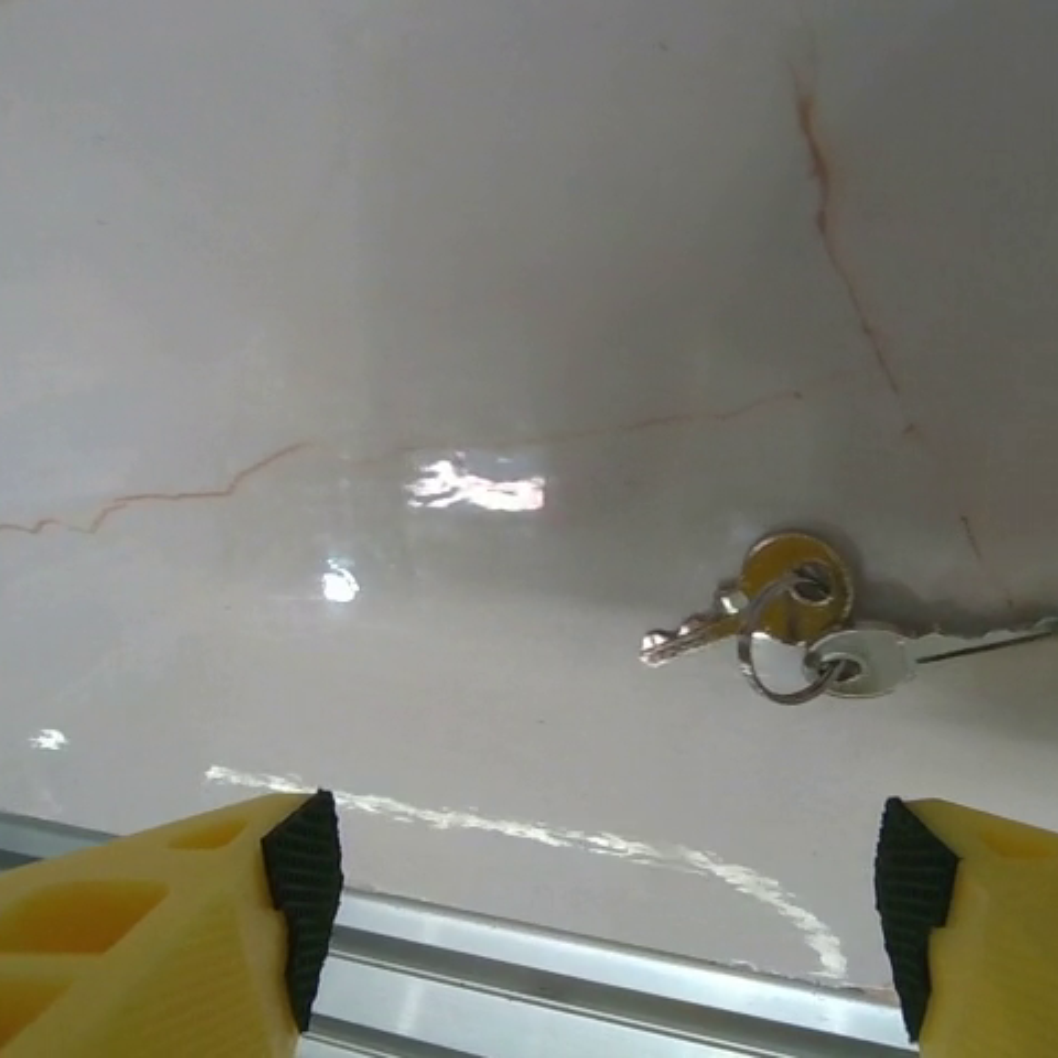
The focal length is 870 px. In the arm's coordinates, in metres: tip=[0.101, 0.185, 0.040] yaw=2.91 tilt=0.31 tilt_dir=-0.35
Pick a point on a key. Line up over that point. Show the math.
Key: pixel (814, 607)
Going straight down, the gripper lands at: (672, 691)
Gap right in the picture ≈ 0.017 m
Gap up in the picture ≈ 0.017 m
Picture right, in the arm's axes = (cos(yaw), sin(yaw)) = (cos(2.91), sin(2.91)) = (-0.973, 0.230)
Picture up, in the arm's axes = (-sin(yaw), cos(yaw)) = (-0.230, -0.973)
Move = gap right × picture right + gap up × picture up = 0.017 × (-0.973, 0.230) + 0.017 × (-0.230, -0.973) = (-0.020, -0.013) m
Goal = tip + move = (0.101, 0.185) + (-0.020, -0.013) = (0.081, 0.172) m
Length of the move = √((-0.020)² + (-0.013)²) = 0.024 m
Already lined up (within 0.02 m)? 0.024 ≥ 0.02, so no
